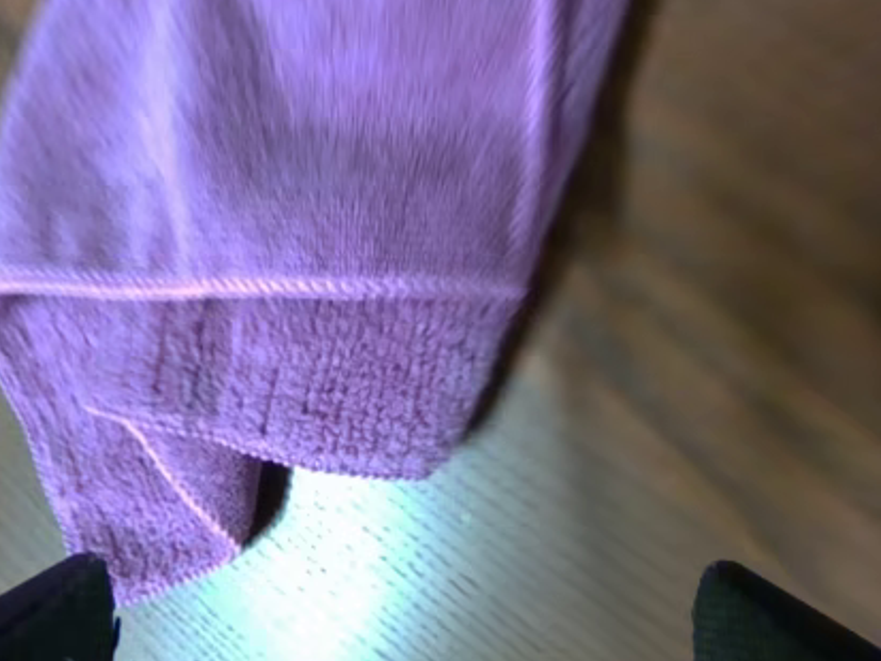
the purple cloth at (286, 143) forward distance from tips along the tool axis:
0.08 meters.
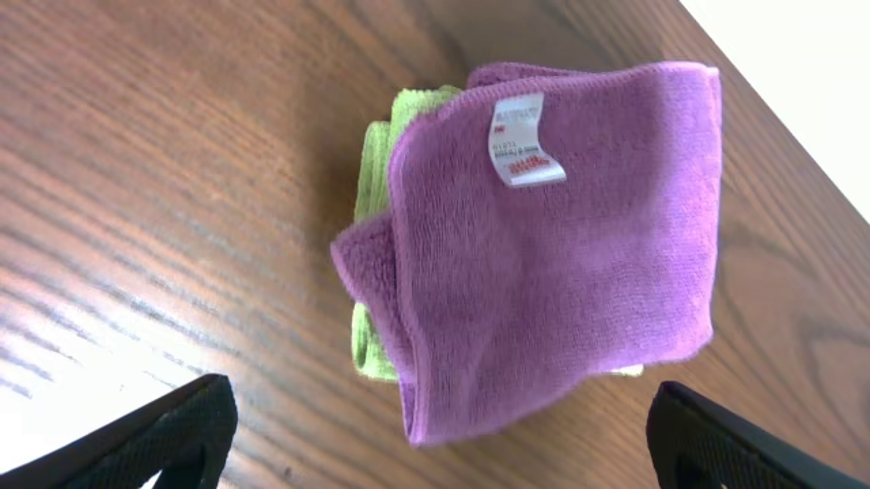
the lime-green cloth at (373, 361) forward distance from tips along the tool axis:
0.06 meters.
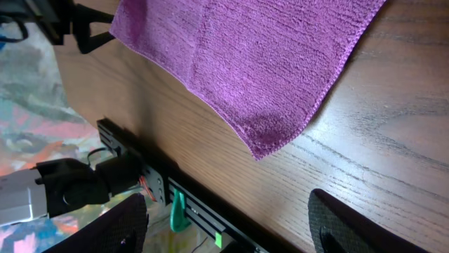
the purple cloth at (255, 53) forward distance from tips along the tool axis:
0.15 meters.
